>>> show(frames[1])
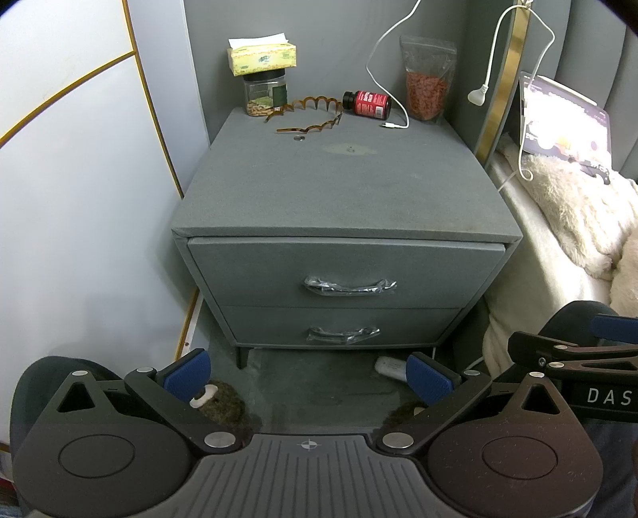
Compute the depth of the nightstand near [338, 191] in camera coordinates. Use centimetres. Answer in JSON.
{"answer_cm": 36.6}
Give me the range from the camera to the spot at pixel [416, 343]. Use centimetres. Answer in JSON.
{"answer_cm": 60.8}
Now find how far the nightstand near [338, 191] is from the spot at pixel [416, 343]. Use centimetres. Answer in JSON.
{"answer_cm": 39.6}
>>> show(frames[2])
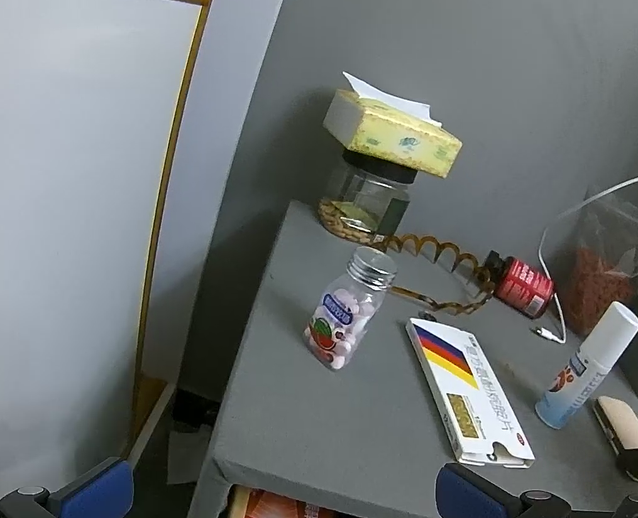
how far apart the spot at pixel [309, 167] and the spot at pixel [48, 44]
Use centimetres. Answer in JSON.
{"answer_cm": 47.2}
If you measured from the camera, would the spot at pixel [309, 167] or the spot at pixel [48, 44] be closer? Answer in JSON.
{"answer": "spot at pixel [48, 44]"}
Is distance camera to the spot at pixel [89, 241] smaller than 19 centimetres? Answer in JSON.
{"answer": false}
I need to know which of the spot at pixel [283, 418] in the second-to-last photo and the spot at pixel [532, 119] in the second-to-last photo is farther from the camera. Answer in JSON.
{"answer": "spot at pixel [283, 418] in the second-to-last photo"}
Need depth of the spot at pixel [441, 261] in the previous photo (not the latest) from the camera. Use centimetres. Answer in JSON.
{"answer_cm": 36.5}
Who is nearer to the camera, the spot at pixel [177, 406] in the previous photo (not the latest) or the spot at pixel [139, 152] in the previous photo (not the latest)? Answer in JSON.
{"answer": "spot at pixel [177, 406] in the previous photo (not the latest)"}
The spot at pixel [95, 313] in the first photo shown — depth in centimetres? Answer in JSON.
{"answer_cm": 33.4}
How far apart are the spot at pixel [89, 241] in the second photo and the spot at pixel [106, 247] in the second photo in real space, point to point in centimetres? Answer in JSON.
{"answer_cm": 3.8}
